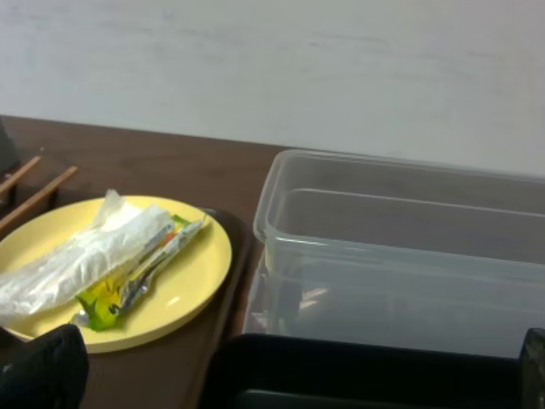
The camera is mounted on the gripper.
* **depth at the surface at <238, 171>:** 54.6 centimetres
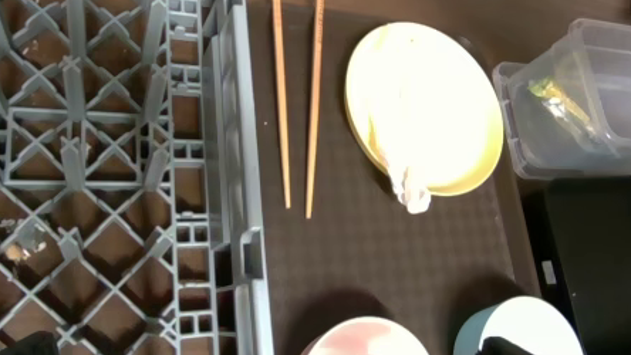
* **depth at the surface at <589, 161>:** 53.3 centimetres
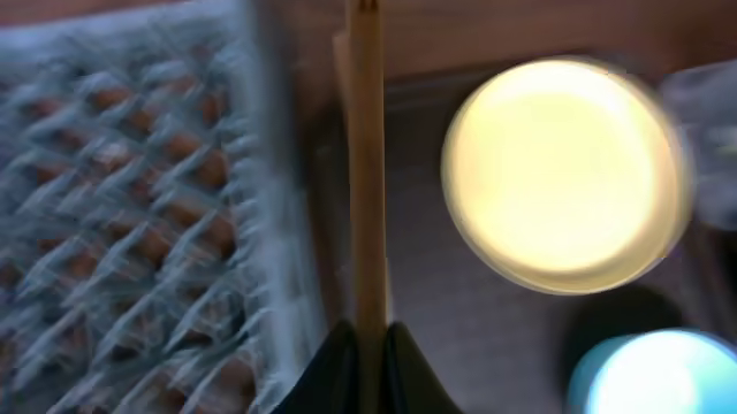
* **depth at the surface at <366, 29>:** 8.5 centimetres
